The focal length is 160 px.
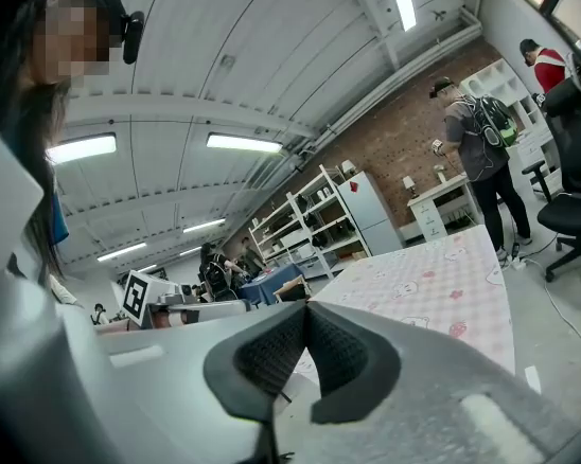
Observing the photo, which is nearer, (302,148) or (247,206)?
(302,148)

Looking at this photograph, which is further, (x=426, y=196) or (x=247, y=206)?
(x=247, y=206)

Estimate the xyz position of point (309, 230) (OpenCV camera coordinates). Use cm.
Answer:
(35.9, -3.0, 309.3)

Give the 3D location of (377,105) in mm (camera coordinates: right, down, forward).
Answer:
(1469, -2194, 2053)

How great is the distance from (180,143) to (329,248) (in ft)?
9.616

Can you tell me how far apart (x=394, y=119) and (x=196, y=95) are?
2.855 meters

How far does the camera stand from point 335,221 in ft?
8.750

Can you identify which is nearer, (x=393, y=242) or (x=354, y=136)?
(x=393, y=242)

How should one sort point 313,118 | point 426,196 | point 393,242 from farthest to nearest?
point 313,118, point 393,242, point 426,196

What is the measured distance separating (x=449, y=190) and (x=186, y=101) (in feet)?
10.501

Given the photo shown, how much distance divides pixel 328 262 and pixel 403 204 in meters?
1.848

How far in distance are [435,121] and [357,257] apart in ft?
8.549

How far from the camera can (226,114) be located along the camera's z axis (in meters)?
1.519

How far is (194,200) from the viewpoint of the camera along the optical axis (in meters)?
3.370

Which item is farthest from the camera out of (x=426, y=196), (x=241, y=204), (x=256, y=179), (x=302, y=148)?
(x=241, y=204)

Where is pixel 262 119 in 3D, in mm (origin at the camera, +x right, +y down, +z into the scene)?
(-411, -1525, 1893)

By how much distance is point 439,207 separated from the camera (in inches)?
73.79

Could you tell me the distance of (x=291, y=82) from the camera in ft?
5.152

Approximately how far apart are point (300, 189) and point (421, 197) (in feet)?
8.367

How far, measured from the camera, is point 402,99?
175.3 centimetres

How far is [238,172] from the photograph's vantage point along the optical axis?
3.195 metres

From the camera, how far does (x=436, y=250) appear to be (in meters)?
0.486

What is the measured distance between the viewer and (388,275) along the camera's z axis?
570 millimetres
